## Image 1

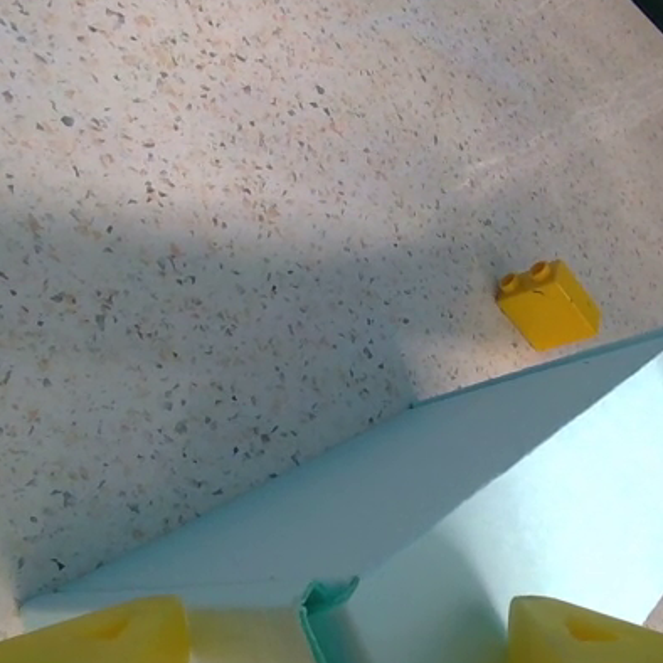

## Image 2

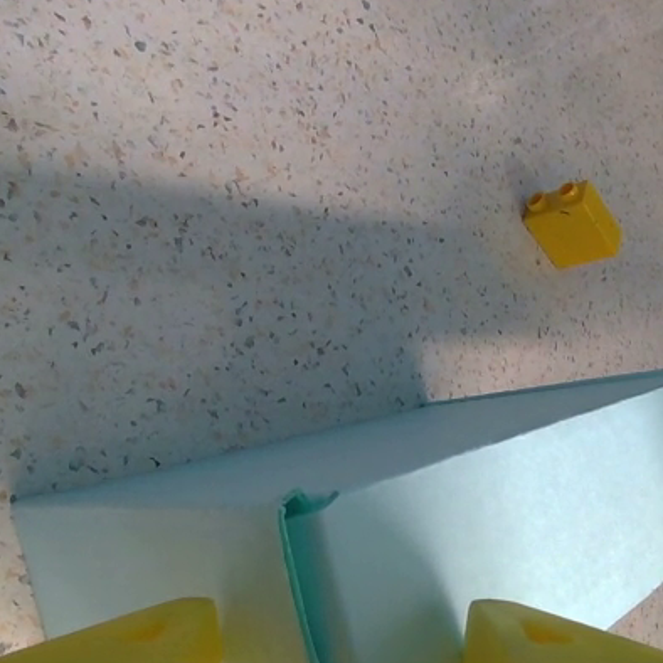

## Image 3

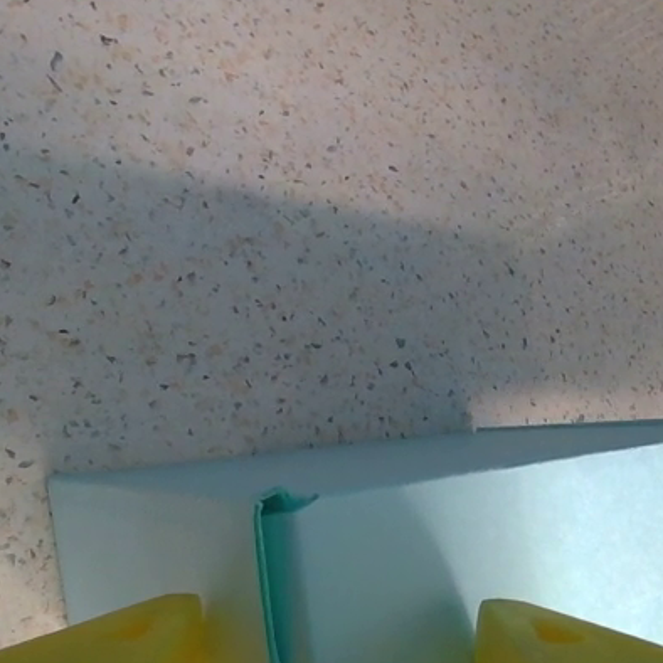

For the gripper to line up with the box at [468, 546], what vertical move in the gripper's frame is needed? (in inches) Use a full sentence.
The TCP, moving up or down in the tool frame to center on the box at [468, 546], needs to go 0.3 inches up.

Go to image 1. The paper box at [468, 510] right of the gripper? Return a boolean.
true

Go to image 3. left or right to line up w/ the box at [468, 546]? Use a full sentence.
To bring the tool in line with the box at [468, 546], nudge it right.

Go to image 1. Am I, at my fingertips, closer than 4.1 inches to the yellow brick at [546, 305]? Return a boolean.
false

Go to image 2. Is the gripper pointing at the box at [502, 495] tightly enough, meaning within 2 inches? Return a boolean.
true

